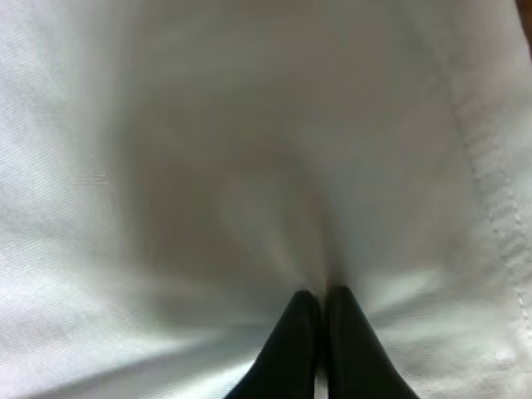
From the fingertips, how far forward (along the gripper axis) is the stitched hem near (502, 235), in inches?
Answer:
About 0.3 in, forward only.
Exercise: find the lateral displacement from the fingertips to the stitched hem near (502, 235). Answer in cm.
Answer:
It's 4.0 cm to the right.
